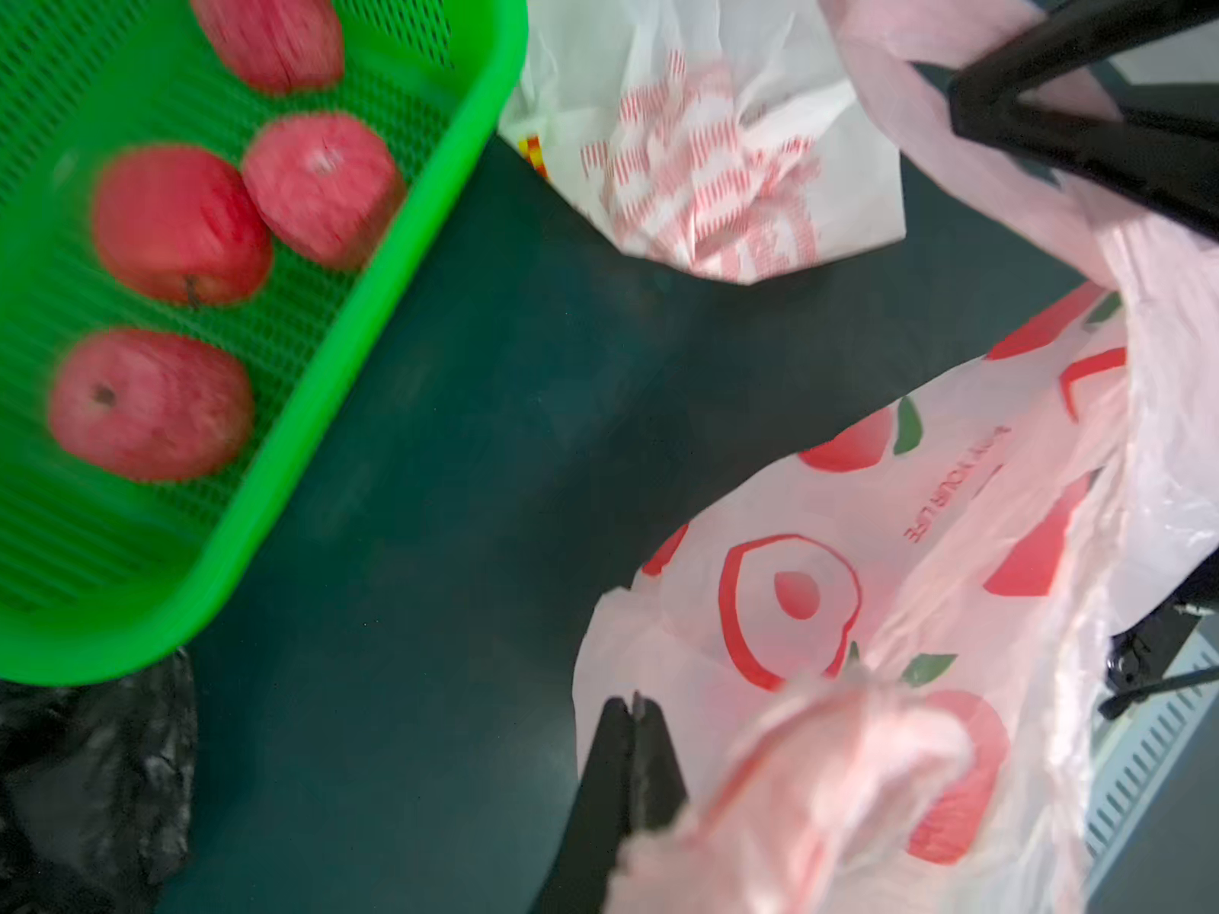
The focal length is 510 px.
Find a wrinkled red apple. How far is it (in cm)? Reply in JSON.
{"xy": [154, 394], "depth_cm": 24.0}
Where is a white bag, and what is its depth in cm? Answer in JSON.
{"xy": [682, 112], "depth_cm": 26.8}
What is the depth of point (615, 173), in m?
0.281
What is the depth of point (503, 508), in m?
0.316
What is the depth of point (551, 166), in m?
0.295
